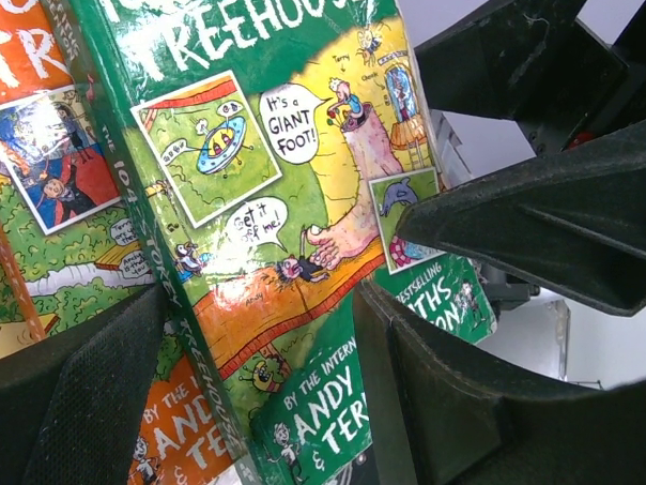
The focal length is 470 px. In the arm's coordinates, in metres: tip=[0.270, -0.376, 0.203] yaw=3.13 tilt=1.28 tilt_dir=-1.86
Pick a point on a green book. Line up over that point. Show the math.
Green book: pixel (246, 72)
Going straight down, the gripper lands at: (257, 291)
Offset right in the image ≈ -0.015 m
Offset up in the image ≈ 0.069 m
Image right, in the arm's axes = (cos(yaw), sin(yaw)) = (cos(3.13), sin(3.13)) = (-1.000, 0.012)
Image up, in the arm's axes = (-sin(yaw), cos(yaw)) = (-0.012, -1.000)
Move = offset right * image right + offset up * image up = -0.015 * (-1.000, 0.012) + 0.069 * (-0.012, -1.000) = (0.014, -0.069) m
Goal = tip + move = (0.270, -0.376) + (0.014, -0.069) = (0.284, -0.445) m
Length of the move = sqrt(0.014^2 + (-0.069)^2) = 0.070 m
Lined up before the move (within 0.02 m)? 0.070 >= 0.02, so no
